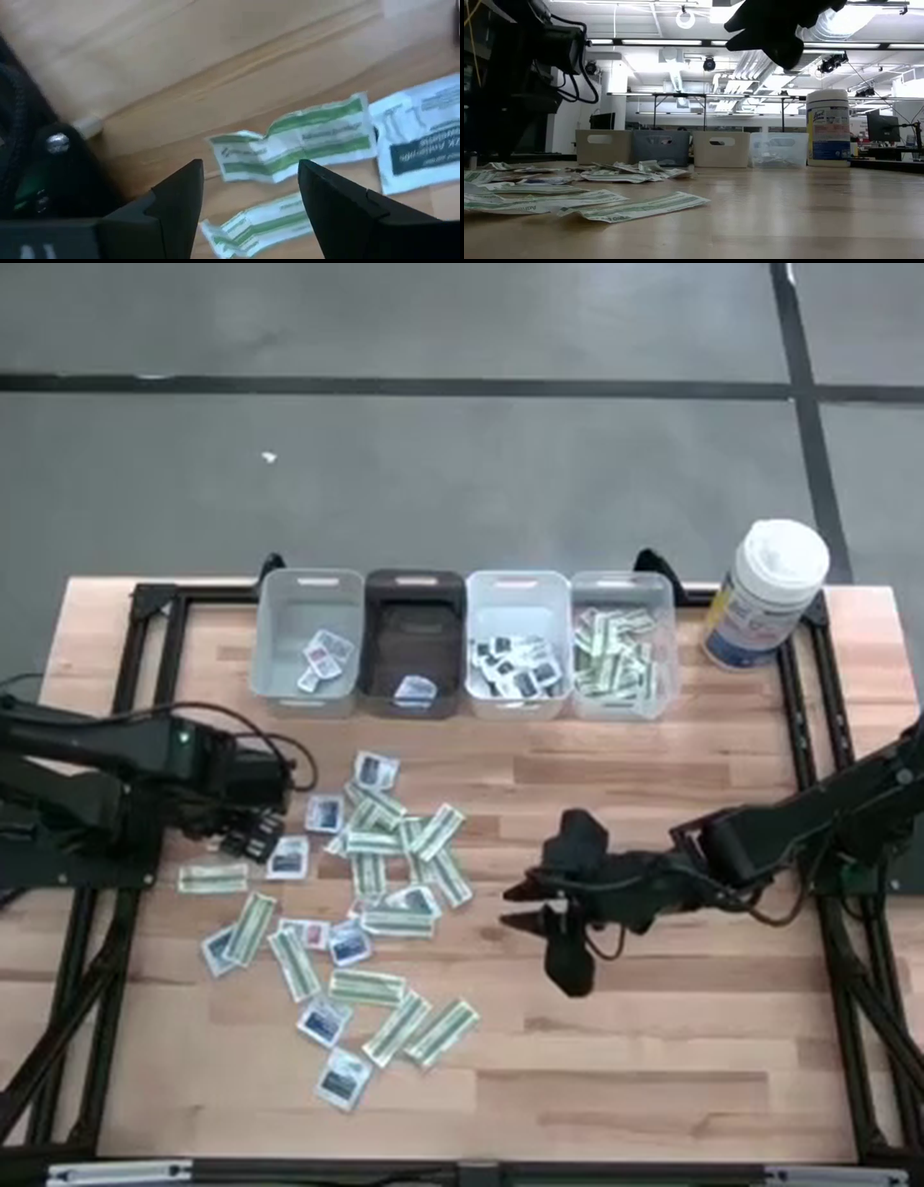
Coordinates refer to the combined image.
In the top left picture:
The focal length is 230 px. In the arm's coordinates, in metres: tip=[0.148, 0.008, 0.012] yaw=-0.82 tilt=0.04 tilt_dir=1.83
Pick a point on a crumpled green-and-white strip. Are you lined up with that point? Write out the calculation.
Crumpled green-and-white strip: pixel (295, 145)
Where the gripper would land: (251, 155)
Offset right in the picture ≈ 0.022 m
Offset up in the picture ≈ 0.006 m
Picture right, in the arm's axes = (cos(yaw), sin(yaw)) = (cos(-0.82), sin(-0.82)) = (0.682, -0.731)
Picture up, in the arm's axes = (-sin(yaw), cos(yaw)) = (0.731, 0.682)
Move = offset right · picture right + offset up · picture up = 0.022 · (0.682, -0.731) + 0.006 · (0.731, 0.682) = (0.019, -0.012) m
New position = tip + move = (0.148, 0.008) + (0.019, -0.012) = (0.167, -0.004) m
Distance to move = √(0.019² + (-0.012)²) = 0.022 m
Lined up (within 0.02 m)? 0.022 ≥ 0.02, so no
